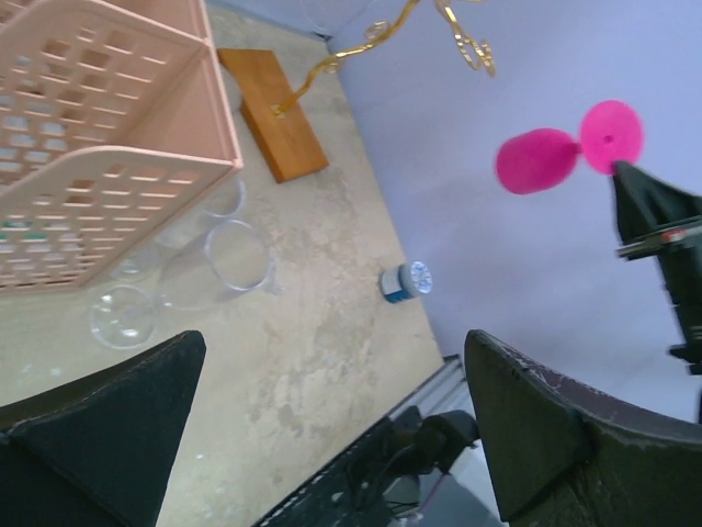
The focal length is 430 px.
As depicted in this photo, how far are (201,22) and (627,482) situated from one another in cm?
30.1

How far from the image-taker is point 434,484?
72.4 cm

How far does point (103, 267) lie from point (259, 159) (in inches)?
12.97

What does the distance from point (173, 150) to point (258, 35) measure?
552mm

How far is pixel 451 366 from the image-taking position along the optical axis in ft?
2.85

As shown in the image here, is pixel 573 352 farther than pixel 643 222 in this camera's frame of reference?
Yes

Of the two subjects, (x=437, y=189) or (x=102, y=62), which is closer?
(x=102, y=62)

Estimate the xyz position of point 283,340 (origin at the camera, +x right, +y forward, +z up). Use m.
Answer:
(-0.099, 0.580, -0.100)

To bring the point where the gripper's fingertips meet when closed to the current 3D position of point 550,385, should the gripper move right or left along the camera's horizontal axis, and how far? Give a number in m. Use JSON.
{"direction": "right", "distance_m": 0.050}

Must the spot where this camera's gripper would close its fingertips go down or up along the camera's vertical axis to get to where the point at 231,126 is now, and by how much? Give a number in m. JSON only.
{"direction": "up", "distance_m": 0.107}

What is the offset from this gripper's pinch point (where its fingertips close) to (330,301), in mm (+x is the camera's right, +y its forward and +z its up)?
(-32, 524, -29)

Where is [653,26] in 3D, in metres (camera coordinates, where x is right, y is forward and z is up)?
(0.431, 0.613, 0.348)

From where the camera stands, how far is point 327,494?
1.822 feet

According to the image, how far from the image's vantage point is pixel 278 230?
2.075 feet

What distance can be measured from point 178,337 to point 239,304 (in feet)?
1.40

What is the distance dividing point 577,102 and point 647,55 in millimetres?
105

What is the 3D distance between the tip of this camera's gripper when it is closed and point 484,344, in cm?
5.1

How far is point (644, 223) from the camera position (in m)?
0.41

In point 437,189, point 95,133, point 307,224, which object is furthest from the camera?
point 437,189

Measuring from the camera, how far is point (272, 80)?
0.69 meters

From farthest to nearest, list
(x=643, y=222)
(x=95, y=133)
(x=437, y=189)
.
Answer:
(x=437, y=189), (x=643, y=222), (x=95, y=133)

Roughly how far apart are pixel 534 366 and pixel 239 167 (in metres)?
0.20

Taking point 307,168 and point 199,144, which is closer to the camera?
point 199,144

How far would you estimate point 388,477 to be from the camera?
62.7cm

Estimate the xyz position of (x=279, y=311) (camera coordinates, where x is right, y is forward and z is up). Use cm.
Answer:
(-10.6, 58.8, -6.0)

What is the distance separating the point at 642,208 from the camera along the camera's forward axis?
0.42 meters

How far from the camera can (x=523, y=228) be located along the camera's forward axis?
0.76 metres
